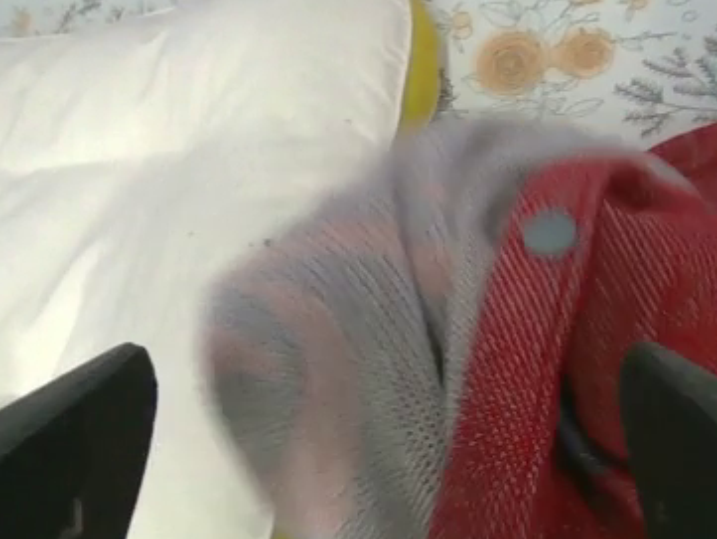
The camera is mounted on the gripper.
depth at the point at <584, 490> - 8.9 inches
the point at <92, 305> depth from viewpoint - 16.7 inches
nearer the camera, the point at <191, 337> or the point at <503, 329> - The point at <503, 329>
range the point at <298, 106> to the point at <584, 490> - 9.7 inches
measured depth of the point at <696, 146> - 15.4 inches
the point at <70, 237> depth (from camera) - 17.7 inches
